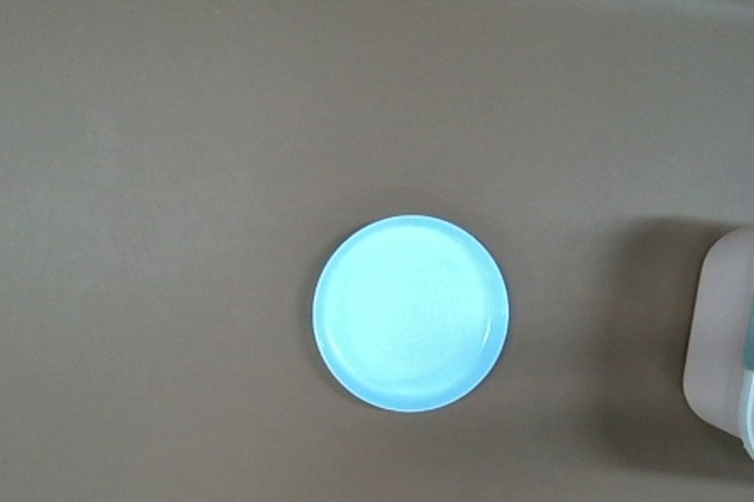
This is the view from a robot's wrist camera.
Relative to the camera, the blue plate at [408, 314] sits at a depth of 0.63 metres.
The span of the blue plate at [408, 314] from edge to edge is 0.19 metres.
